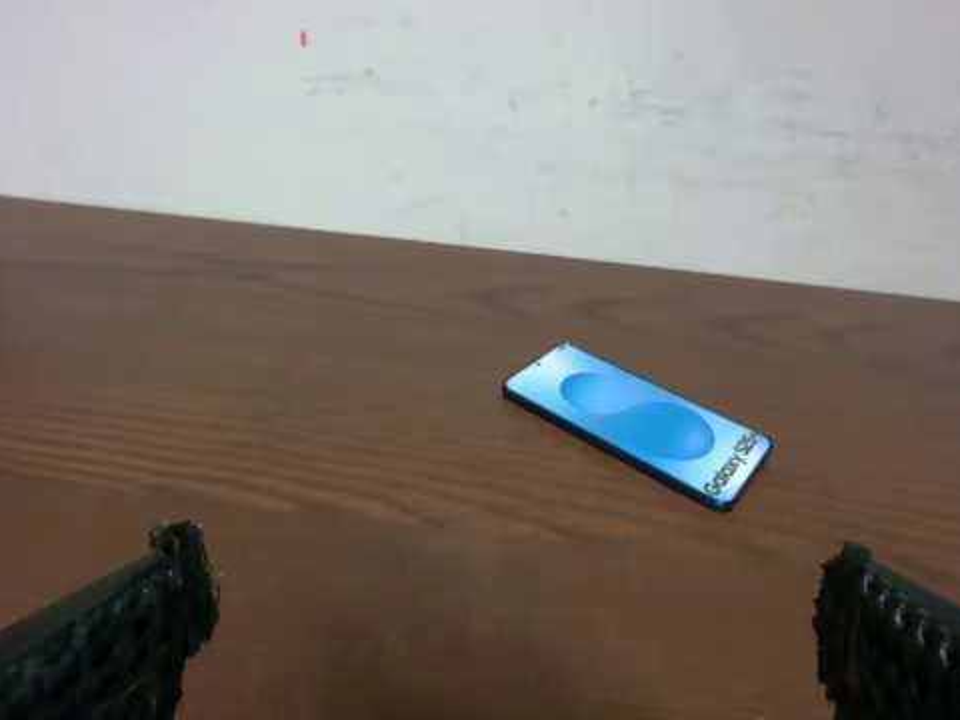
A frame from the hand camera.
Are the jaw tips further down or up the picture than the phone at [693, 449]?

down

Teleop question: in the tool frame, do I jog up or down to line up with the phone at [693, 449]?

down

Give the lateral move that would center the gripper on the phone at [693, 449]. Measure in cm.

10.3 cm right

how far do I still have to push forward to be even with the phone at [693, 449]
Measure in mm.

241 mm

